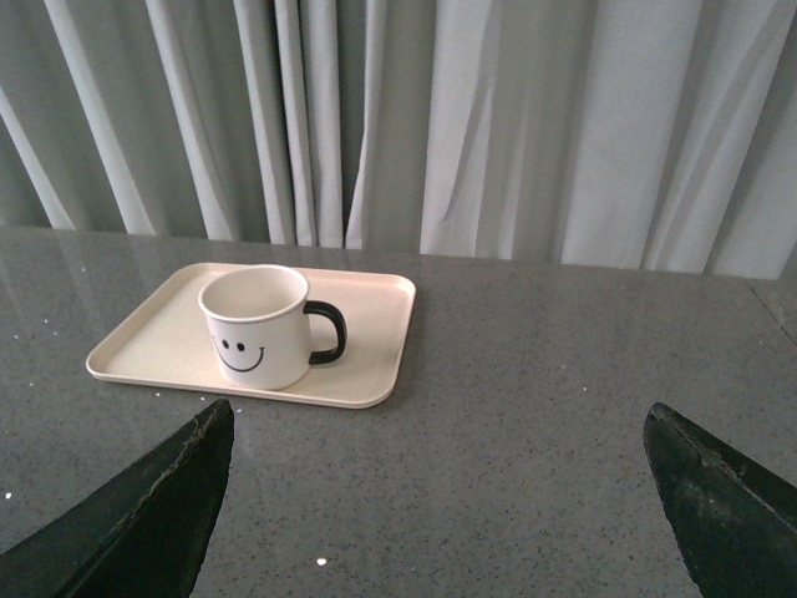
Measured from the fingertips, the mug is 32.5 centimeters away.
